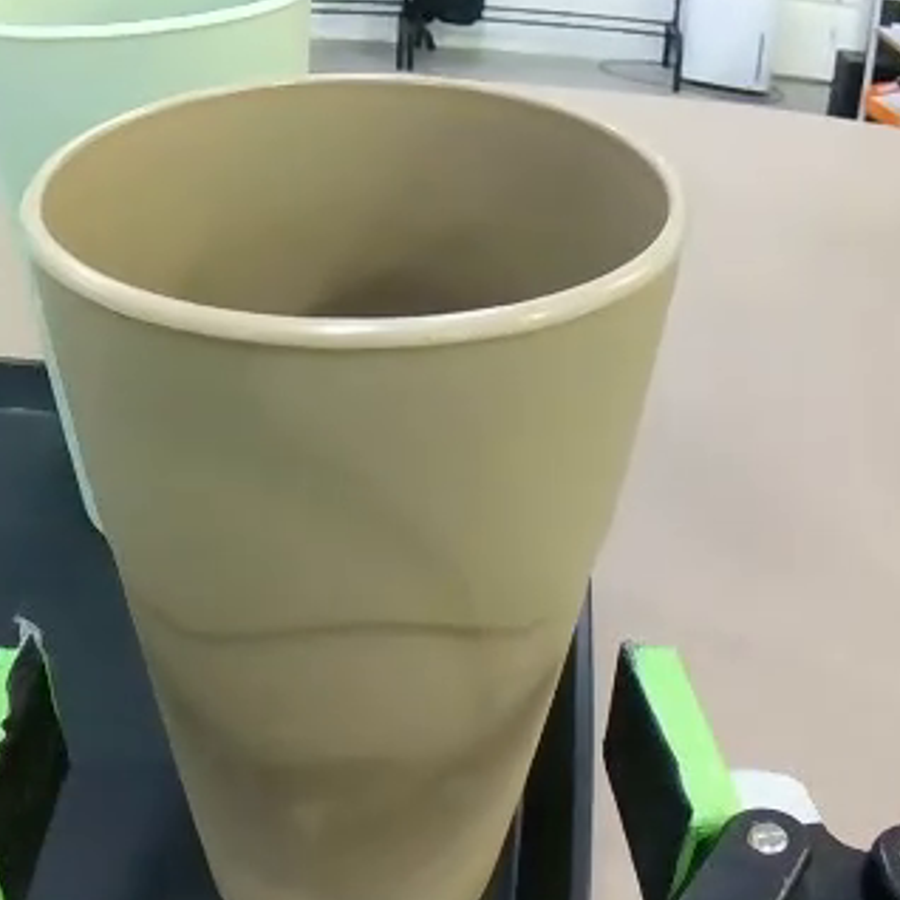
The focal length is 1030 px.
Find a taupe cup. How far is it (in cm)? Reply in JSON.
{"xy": [349, 519], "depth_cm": 10.8}
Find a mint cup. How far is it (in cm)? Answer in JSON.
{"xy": [140, 41], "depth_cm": 20.1}
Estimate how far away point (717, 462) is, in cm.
33.2
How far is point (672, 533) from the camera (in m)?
0.304
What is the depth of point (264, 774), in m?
0.148
